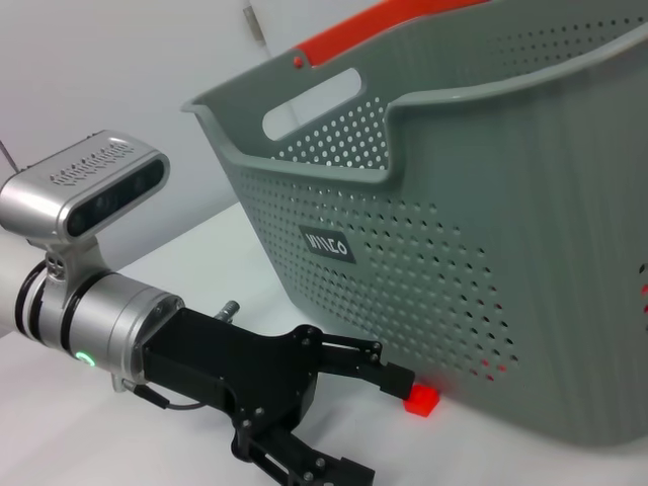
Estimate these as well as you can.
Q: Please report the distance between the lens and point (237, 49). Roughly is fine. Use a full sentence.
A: The camera's distance to point (237, 49) comes out to 84 cm.
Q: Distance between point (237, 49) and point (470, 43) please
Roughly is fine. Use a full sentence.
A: The vector from point (237, 49) to point (470, 43) has a length of 42 cm.
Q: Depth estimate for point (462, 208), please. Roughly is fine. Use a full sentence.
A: In this image, the depth of point (462, 208) is roughly 26 cm.
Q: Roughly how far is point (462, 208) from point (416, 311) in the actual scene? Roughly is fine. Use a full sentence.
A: Measured point to point, point (462, 208) and point (416, 311) are 9 cm apart.
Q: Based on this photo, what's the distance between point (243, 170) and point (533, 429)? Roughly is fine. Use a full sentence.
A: Point (243, 170) and point (533, 429) are 24 cm apart.
